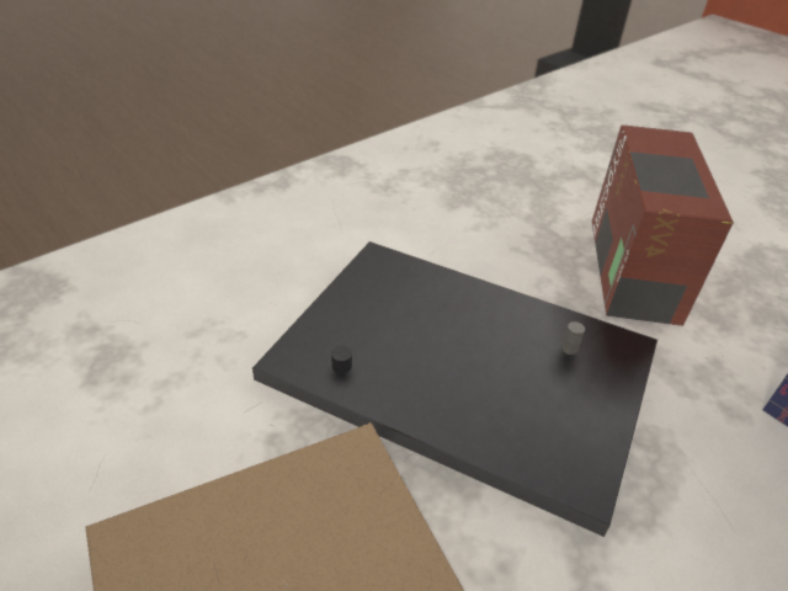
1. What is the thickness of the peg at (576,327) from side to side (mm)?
8
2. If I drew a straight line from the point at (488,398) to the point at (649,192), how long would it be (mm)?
136
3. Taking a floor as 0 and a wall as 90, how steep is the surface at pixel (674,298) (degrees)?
90
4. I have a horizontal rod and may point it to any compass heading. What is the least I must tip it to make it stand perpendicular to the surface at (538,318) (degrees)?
90
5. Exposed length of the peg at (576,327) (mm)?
15
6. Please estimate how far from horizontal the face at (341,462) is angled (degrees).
0
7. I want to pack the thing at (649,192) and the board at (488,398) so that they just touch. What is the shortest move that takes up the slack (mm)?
15
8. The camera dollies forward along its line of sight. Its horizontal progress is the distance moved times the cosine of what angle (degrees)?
41
